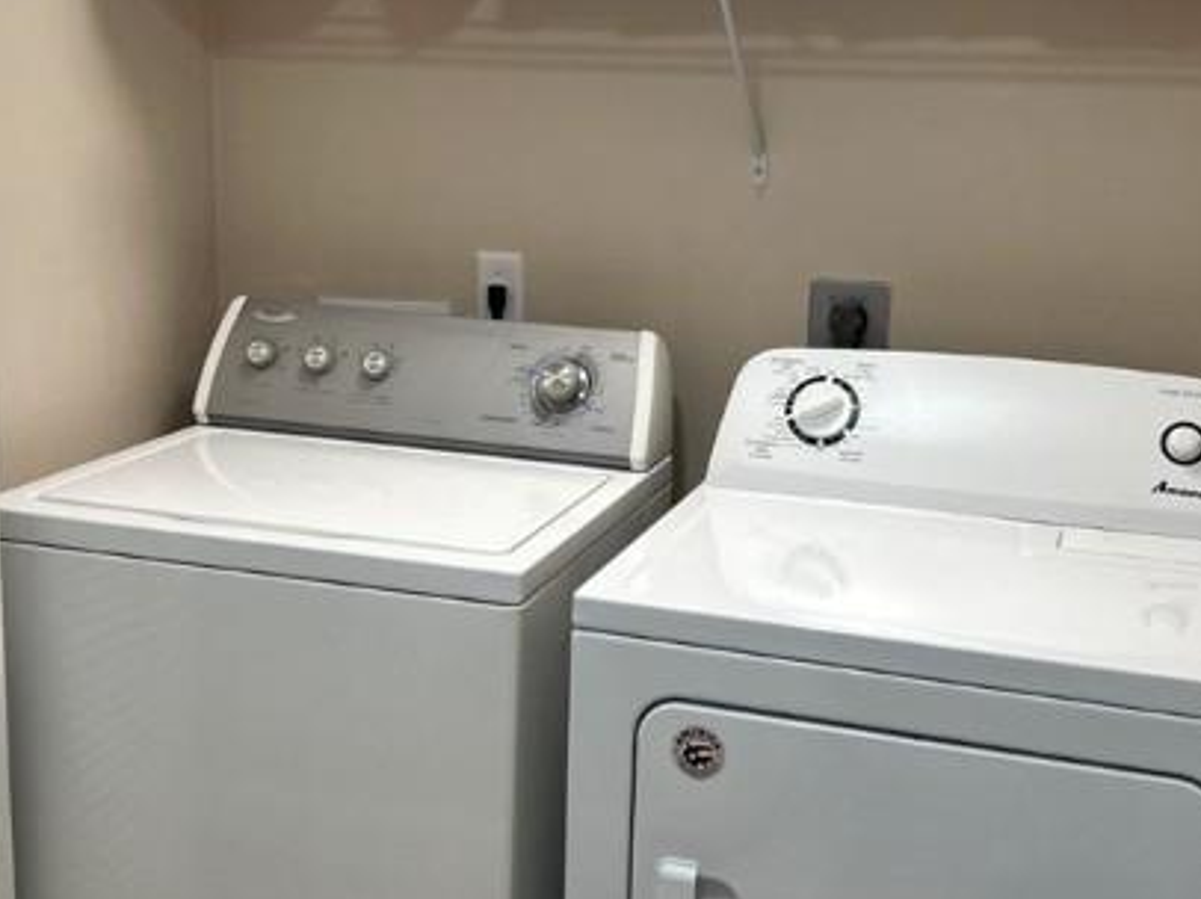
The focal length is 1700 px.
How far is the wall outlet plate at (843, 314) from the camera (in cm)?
239.8
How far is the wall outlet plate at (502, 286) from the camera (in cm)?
256.4
